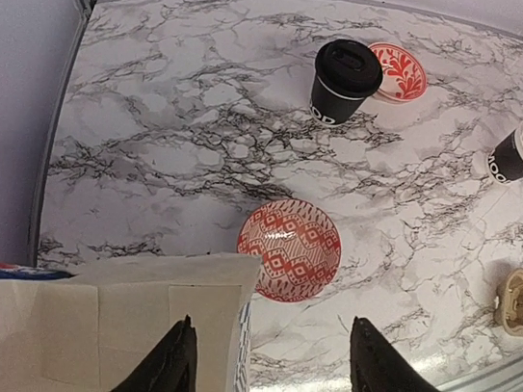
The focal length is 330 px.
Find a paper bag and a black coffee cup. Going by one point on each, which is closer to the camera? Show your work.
Paper bag: pixel (74, 334), depth ≈ 28.4 cm
Black coffee cup: pixel (348, 69), depth ≈ 37.6 cm
Comparison: 28.4 < 37.6
Closer: paper bag
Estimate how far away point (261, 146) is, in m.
0.456
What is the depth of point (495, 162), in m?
0.459
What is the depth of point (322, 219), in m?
0.375
